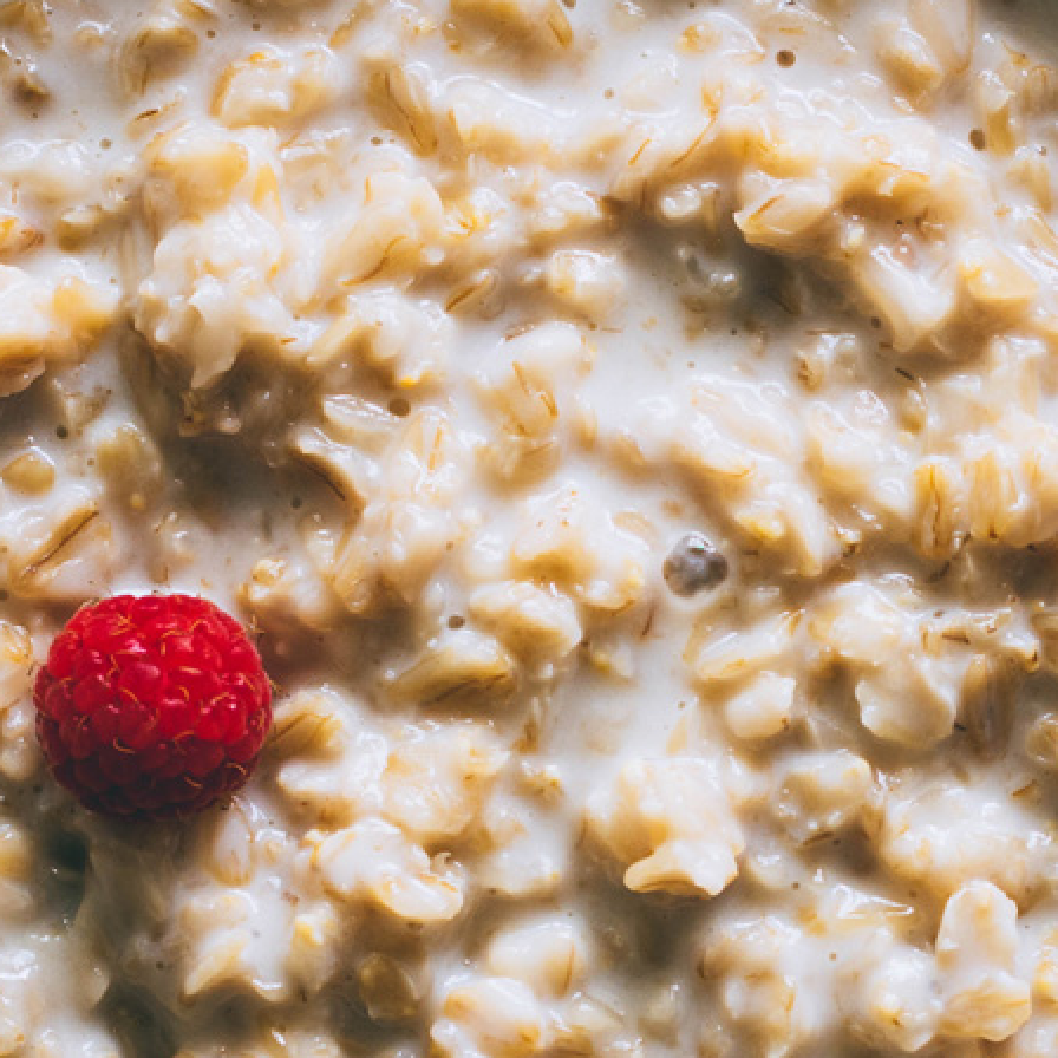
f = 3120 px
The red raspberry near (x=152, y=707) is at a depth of 9.8 in.
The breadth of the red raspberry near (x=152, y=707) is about 0.7 in.
